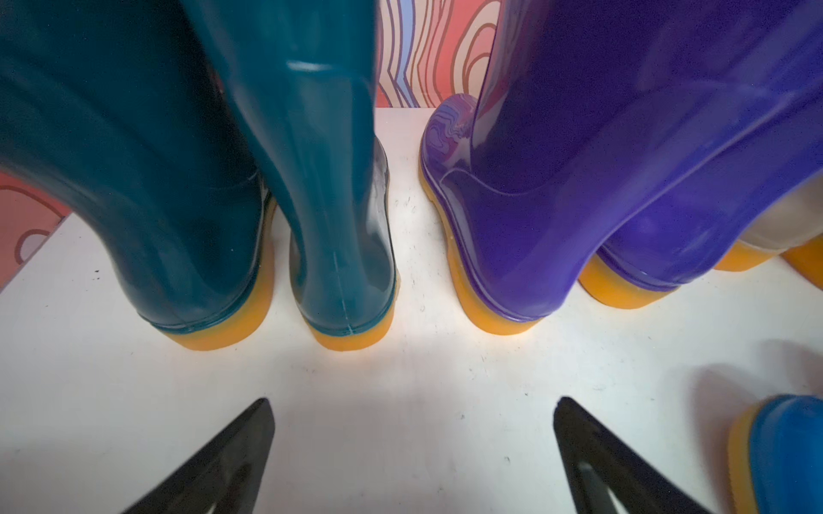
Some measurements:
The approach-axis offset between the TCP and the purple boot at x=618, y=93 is 2.9 centimeters.
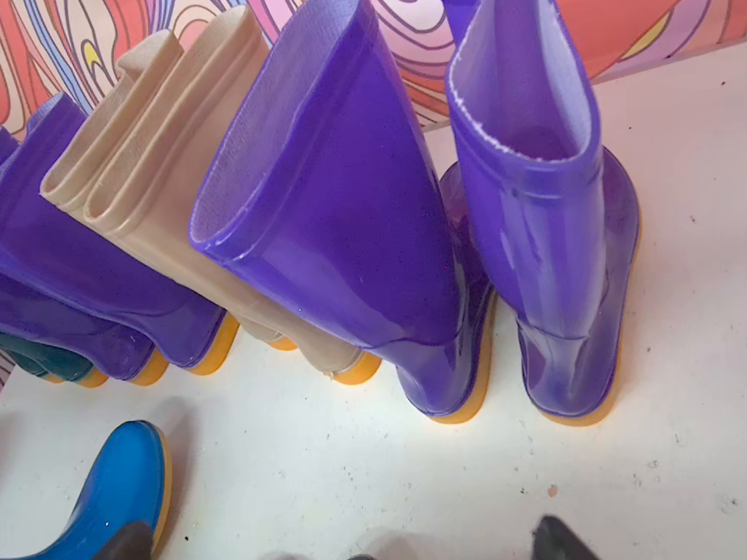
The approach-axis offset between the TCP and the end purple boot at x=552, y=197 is 7.8 centimeters.
